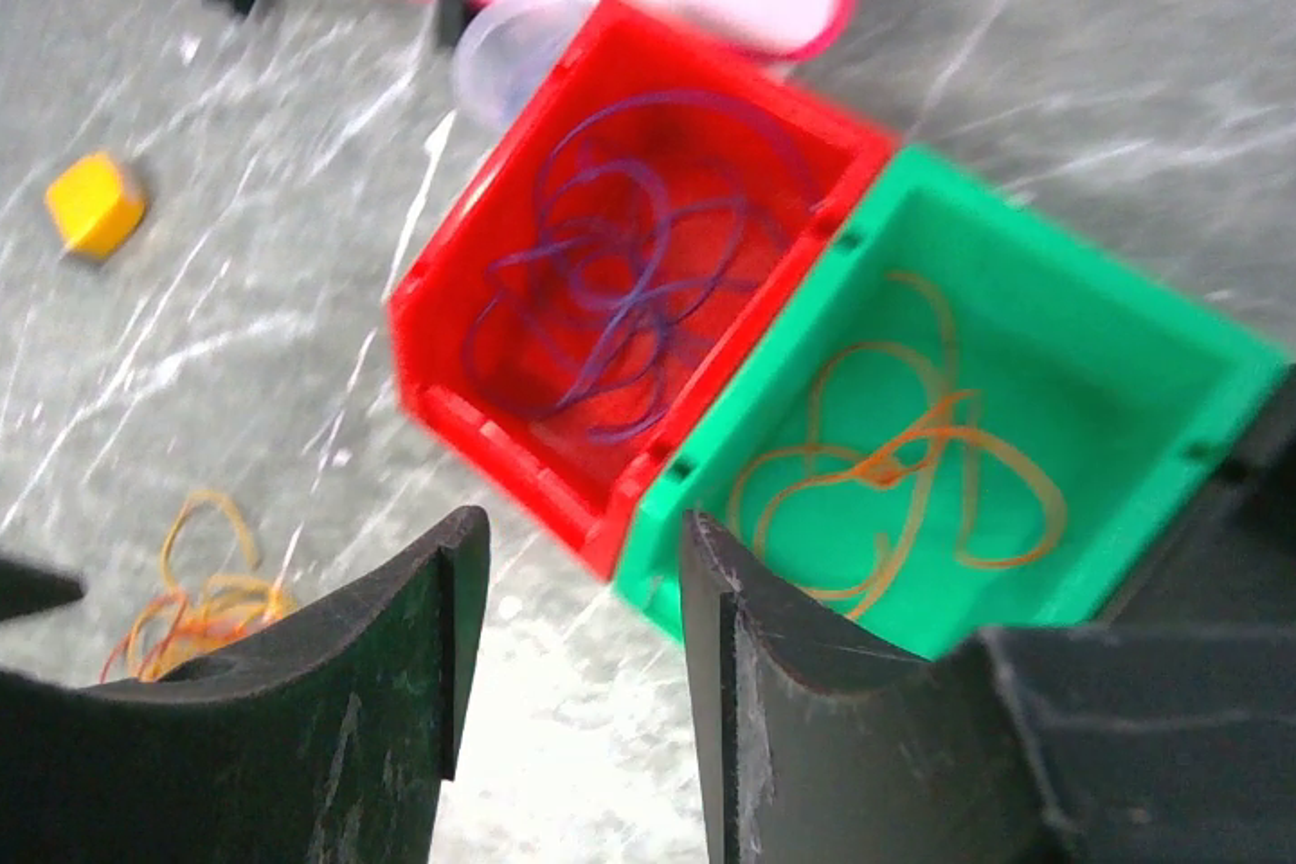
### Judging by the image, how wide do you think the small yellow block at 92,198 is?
About 4.9 centimeters

